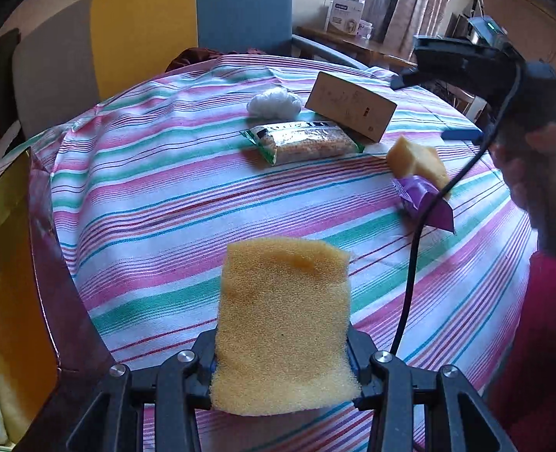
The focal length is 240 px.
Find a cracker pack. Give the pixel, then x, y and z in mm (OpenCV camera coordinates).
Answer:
(306, 144), at (26, -75, 207)

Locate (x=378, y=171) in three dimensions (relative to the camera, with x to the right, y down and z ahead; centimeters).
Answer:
(10.5, -5.8, 23.0)

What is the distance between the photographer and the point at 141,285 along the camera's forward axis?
0.127 meters

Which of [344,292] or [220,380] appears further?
[344,292]

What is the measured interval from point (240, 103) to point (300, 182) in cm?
16.4

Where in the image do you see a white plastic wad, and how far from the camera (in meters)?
(275, 103), 0.247 meters

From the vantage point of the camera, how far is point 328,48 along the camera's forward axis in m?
0.663

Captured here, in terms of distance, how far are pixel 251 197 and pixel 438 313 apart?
6.70 inches

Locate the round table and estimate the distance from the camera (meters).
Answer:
[165, 194], 0.177 meters

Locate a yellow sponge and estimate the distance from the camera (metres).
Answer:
[283,322], 0.083 metres

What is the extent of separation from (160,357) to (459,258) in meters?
0.247

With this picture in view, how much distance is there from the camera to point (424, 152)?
0.213 meters

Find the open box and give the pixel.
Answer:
(6, 217)

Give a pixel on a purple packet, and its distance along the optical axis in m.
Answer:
(424, 200), 0.165 m

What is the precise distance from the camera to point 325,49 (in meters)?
0.650

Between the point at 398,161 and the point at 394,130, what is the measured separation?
0.116 metres

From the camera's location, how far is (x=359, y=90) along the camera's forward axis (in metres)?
0.221

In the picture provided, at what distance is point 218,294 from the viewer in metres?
0.134

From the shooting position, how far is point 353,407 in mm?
98

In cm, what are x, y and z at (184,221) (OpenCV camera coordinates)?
(-6.8, -0.4, 16.4)

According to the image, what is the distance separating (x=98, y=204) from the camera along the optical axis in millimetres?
157

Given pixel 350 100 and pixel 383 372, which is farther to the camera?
pixel 350 100

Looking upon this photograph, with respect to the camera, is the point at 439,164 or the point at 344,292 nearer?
the point at 344,292
